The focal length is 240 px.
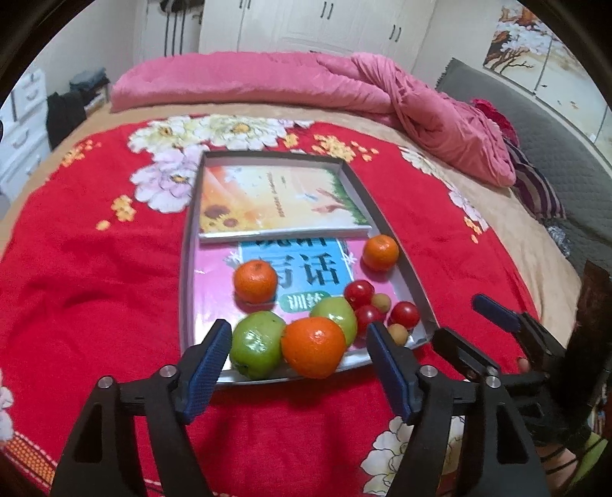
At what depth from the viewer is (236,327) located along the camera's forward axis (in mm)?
156

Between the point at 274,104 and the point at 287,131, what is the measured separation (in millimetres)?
251

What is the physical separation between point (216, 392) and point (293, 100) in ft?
2.328

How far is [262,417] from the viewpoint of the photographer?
0.505ft

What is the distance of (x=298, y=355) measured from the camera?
134 mm

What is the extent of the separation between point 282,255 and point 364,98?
675mm

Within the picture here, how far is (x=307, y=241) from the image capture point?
26.6 centimetres

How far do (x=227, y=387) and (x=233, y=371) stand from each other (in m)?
0.015

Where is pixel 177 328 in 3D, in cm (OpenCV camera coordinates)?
(-10.7, 5.7, 17.9)

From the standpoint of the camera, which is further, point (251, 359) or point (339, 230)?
point (339, 230)

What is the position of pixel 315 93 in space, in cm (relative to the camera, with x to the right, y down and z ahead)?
(4.1, -49.8, 56.7)

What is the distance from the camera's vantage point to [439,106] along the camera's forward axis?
47.4 centimetres

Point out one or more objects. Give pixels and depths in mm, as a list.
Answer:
- shallow metal tray (186, 268): 188 mm
- pink workbook (291, 275): 234 mm
- green apple (257, 344): 148 mm

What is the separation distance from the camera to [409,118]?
0.588 meters

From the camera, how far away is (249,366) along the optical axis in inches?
5.68

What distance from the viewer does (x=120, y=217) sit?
218 mm

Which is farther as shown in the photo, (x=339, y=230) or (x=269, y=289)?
(x=339, y=230)

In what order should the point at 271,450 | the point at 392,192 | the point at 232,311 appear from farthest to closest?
the point at 392,192 → the point at 232,311 → the point at 271,450
